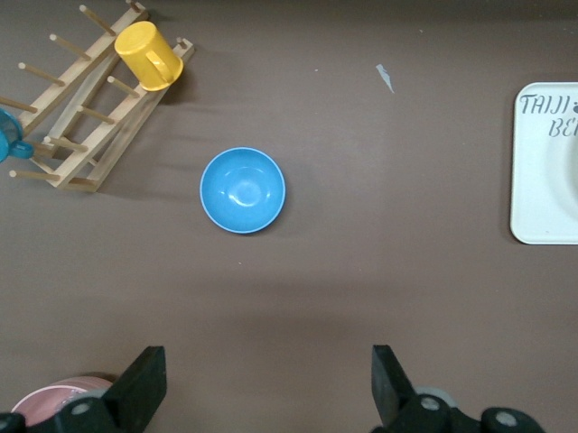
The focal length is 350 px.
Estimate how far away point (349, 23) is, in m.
0.58
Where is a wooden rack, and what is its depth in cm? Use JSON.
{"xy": [83, 157], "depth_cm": 53.7}
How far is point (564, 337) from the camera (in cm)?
59.0
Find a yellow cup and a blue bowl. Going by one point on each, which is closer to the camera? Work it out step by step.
Yellow cup: at (148, 57), depth ≈ 48.5 cm
Blue bowl: at (242, 189), depth ≈ 58.8 cm
Compare the depths: 48.5 < 58.8
Closer: yellow cup
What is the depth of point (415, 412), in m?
0.10
